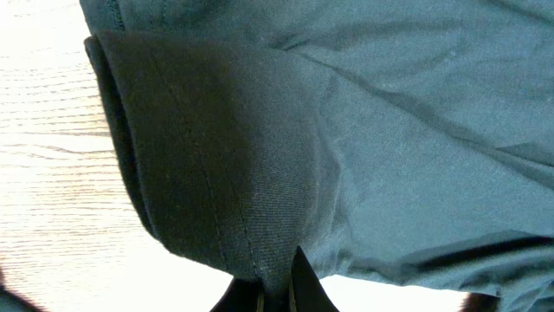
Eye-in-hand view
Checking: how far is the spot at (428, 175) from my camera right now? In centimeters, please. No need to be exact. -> Its depth is about 22cm.
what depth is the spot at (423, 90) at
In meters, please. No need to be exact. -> The camera is 0.20m from the spot at (423, 90).
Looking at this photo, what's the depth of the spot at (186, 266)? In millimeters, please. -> About 233mm from the camera.
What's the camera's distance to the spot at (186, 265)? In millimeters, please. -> I'd estimate 233mm.
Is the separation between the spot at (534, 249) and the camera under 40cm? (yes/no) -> Yes
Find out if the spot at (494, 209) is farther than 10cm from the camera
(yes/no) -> Yes
